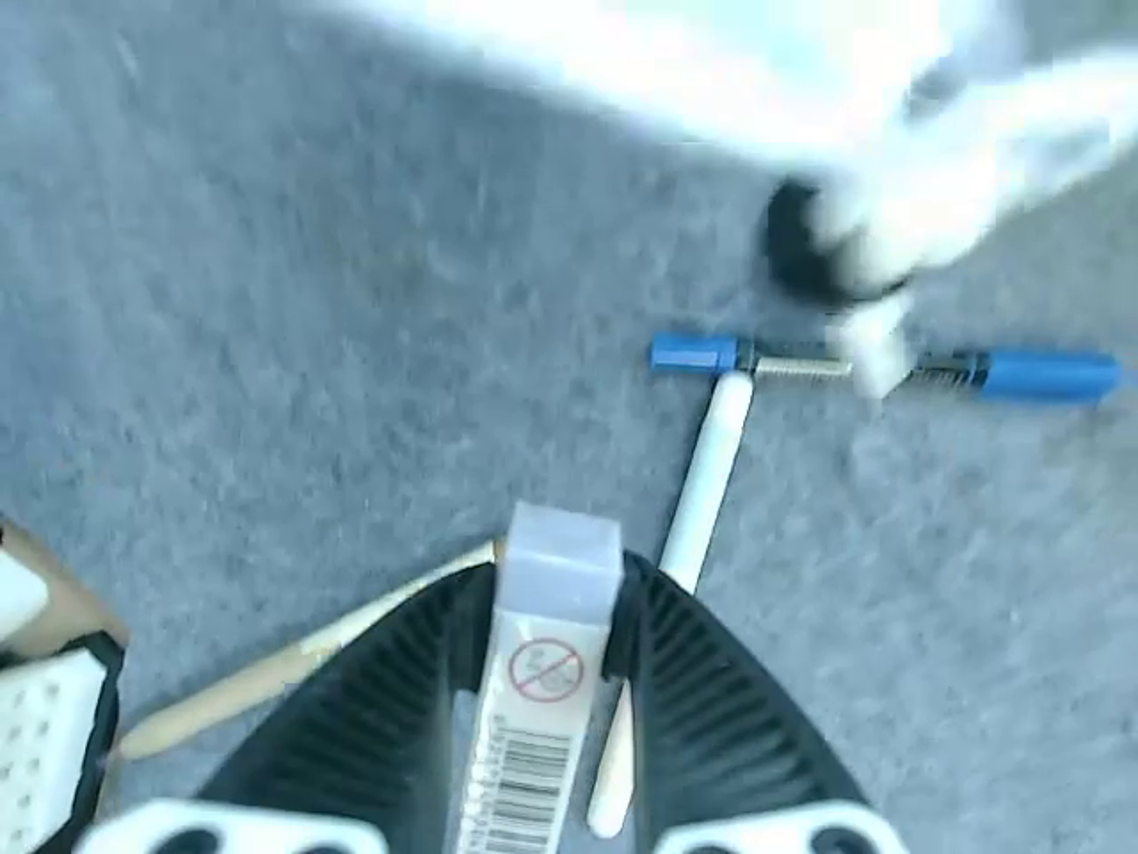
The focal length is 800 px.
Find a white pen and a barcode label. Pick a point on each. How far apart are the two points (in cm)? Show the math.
White pen: at (690, 515), depth ~ 24.1 cm
Barcode label: at (543, 705), depth ~ 12.2 cm
Difference across the image ~ 4.1 cm
Depth difference = 24.1 - 12.2 = 11.9 cm
Straight-line distance = sqrt(difference across the image**2 + depth difference**2) = sqrt(4.1**2 + 11.9**2) = 12.6 cm
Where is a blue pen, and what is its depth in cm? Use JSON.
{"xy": [1046, 376], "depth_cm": 24.0}
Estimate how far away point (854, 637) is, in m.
0.252
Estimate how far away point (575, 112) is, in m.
0.241
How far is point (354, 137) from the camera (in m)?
0.242
